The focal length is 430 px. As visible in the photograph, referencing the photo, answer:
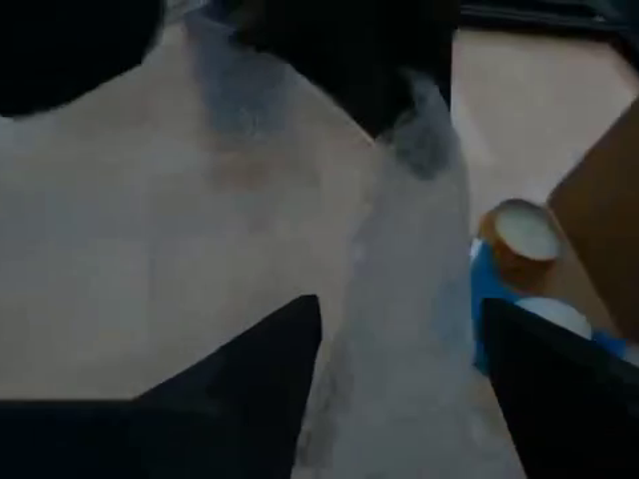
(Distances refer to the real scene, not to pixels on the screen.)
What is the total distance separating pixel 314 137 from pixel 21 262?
9.10 inches

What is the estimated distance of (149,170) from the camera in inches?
13.04

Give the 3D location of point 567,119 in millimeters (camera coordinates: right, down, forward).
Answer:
(288, -140, 477)

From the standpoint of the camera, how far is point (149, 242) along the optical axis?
29.7 centimetres

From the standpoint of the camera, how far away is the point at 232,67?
315mm

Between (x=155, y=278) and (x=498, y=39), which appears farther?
(x=498, y=39)

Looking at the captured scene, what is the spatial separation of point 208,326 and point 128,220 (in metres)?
0.10

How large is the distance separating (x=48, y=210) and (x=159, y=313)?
108 millimetres

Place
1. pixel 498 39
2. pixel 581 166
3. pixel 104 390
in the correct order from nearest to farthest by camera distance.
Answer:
pixel 104 390 < pixel 581 166 < pixel 498 39

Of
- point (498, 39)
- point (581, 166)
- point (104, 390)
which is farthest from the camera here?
point (498, 39)

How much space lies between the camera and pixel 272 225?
0.32m

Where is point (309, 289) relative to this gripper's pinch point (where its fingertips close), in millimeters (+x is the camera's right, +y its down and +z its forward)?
(-26, 15, 187)

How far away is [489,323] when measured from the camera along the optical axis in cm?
9.6

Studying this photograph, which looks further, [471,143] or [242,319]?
[471,143]

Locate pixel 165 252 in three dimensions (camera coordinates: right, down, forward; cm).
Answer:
(-10.1, 0.8, 29.4)

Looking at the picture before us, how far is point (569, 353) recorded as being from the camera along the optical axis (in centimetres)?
6.9

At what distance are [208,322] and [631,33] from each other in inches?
27.24

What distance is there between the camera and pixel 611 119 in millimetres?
494

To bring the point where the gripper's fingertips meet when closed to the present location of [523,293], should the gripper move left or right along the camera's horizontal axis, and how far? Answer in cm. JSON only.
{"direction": "right", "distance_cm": 13.8}

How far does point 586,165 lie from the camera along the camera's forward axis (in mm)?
325

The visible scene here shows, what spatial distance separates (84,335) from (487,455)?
245mm

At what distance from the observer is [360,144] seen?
38.9 cm

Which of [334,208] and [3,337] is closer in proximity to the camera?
[3,337]

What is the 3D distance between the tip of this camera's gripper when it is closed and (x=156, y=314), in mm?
201

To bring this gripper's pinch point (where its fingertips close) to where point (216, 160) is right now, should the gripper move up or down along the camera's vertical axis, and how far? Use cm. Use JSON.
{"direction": "up", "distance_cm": 8.1}

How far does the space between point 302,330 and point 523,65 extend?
1.853 feet

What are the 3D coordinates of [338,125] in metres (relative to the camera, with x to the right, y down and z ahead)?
(0.018, -0.105, 0.398)
